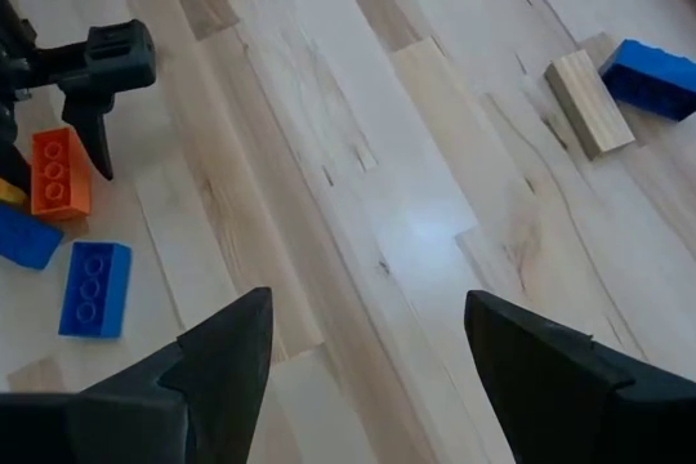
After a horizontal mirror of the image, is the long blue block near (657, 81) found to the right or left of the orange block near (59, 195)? left
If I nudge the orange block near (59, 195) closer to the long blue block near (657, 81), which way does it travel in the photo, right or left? right
